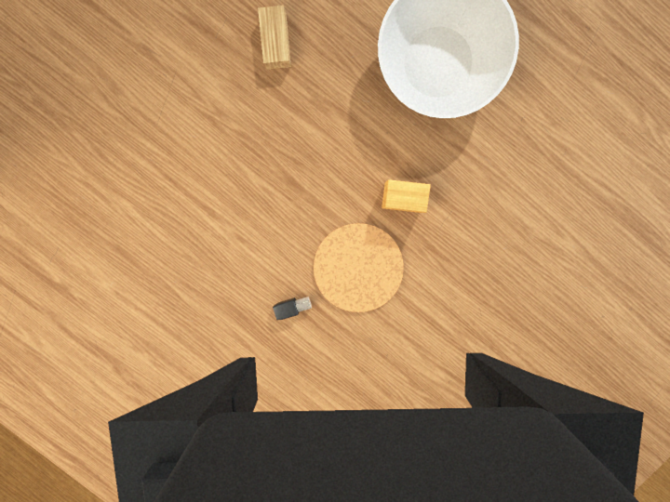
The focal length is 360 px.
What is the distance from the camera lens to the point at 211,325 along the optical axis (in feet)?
1.304

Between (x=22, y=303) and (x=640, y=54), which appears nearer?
(x=640, y=54)

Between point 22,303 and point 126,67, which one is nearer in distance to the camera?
point 126,67

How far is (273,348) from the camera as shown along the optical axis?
15.68 inches

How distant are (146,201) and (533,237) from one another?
415mm

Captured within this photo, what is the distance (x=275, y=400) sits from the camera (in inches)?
15.93

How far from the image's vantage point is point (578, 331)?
0.387 meters

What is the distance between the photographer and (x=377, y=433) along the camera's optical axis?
64mm

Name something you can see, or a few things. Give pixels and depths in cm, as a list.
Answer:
- block (406,196): 34.6 cm
- coaster (358,267): 38.2 cm
- bowl (448,53): 35.7 cm
- plug (290,308): 37.9 cm

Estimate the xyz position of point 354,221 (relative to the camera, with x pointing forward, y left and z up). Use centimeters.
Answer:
(38.1, -2.0, 3.1)

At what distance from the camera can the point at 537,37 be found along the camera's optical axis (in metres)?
0.357

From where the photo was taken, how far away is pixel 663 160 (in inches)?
14.40

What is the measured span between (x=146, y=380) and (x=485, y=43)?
50.6 centimetres

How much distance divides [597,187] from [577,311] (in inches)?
5.24

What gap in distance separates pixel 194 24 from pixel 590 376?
1.847ft

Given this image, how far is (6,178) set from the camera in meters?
0.387

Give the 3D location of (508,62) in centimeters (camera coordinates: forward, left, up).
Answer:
(32.9, -16.0, 17.4)
